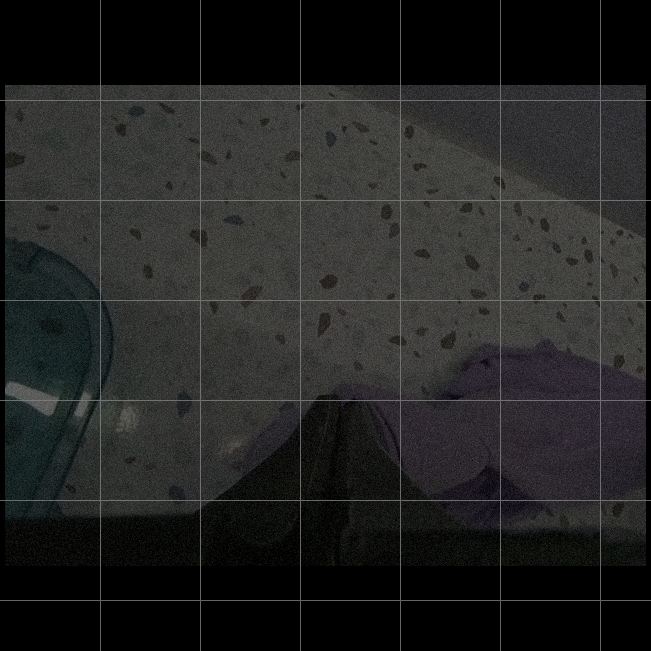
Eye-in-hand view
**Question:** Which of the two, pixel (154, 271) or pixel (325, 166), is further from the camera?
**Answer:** pixel (325, 166)

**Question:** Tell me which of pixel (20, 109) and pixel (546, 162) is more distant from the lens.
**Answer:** pixel (546, 162)

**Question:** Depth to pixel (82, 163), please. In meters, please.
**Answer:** 0.512

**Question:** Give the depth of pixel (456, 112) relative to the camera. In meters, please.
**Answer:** 0.639

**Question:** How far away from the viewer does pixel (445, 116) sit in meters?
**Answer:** 0.645

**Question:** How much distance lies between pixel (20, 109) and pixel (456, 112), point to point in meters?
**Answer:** 0.457

